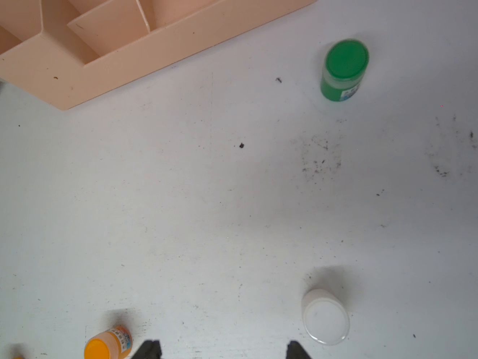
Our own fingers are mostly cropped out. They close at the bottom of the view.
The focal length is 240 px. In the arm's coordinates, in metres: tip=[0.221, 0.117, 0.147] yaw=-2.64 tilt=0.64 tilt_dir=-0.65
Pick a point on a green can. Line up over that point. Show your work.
Green can: at (344, 65)
Going straight down, the gripper lands at: (261, 289)
Offset right in the image ≈ 0.074 m
Offset up in the image ≈ 0.174 m
Image right, in the arm's axes = (cos(yaw), sin(yaw)) = (cos(-2.64), sin(-2.64)) = (-0.877, -0.481)
Image up, in the arm's axes = (-sin(yaw), cos(yaw)) = (0.481, -0.877)
Move = offset right × image right + offset up × image up = 0.074 × (-0.877, -0.481) + 0.174 × (0.481, -0.877) = (0.019, -0.188) m
Goal = tip + move = (0.221, 0.117) + (0.019, -0.188) = (0.240, -0.071) m
Length of the move = √(0.019² + (-0.188)²) = 0.189 m
Lined up before the move (within 0.02 m)? 0.189 ≥ 0.02, so no
